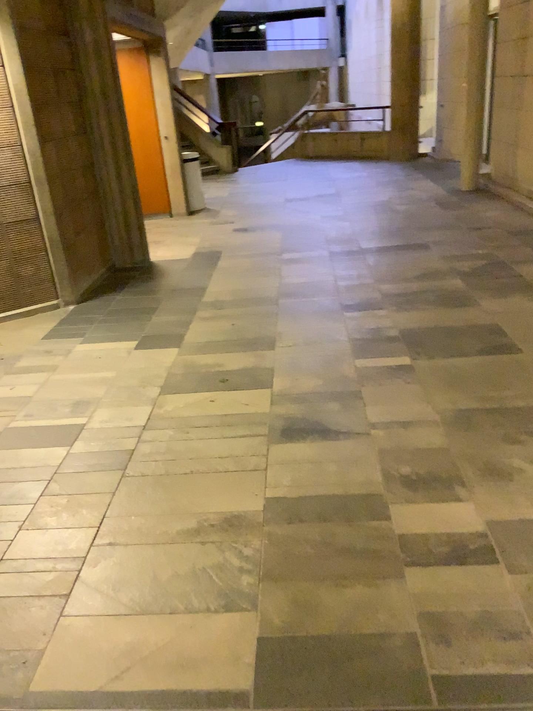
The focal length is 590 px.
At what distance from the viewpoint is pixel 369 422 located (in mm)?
2678

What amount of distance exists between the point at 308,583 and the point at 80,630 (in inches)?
27.2

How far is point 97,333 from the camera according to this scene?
4.01 m

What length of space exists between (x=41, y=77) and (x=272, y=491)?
11.7 ft

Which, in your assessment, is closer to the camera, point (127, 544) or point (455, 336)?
point (127, 544)

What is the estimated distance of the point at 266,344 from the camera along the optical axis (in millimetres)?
3600

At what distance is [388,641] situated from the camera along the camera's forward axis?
162 cm

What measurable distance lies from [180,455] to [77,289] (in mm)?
2624

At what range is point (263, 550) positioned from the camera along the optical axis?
6.52 feet

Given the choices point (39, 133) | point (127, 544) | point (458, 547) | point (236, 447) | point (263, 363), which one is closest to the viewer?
point (458, 547)

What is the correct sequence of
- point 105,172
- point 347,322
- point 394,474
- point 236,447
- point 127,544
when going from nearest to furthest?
1. point 127,544
2. point 394,474
3. point 236,447
4. point 347,322
5. point 105,172

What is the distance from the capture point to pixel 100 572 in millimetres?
1945

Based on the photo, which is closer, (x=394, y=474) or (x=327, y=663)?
(x=327, y=663)

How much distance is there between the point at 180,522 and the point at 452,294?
275 cm

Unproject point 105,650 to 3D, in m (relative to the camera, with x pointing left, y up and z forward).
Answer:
(0.45, -0.85, 1.66)

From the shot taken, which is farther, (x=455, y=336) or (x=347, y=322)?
(x=347, y=322)

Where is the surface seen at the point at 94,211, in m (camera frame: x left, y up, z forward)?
(1.43, 1.15, 4.96)

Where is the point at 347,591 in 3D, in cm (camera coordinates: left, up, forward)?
(-25, -74, 179)

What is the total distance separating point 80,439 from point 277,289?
2245mm

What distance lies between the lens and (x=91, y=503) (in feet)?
7.52

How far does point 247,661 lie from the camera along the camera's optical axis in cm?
160

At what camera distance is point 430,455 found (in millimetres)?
2402

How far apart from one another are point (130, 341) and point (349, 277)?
183cm
